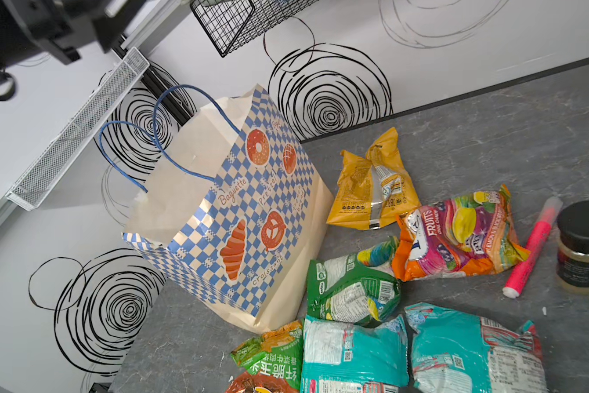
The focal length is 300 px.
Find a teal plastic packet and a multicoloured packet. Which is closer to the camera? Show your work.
Teal plastic packet: at (478, 367), depth: about 29.1 cm
Multicoloured packet: at (457, 235), depth: about 38.9 cm
Depths: 29.1 < 38.9
Closer to the camera: teal plastic packet
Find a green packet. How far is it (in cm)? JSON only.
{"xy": [352, 285], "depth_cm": 40.9}
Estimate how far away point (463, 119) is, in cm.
52.3
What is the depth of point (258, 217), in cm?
39.1
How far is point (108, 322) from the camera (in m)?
0.785
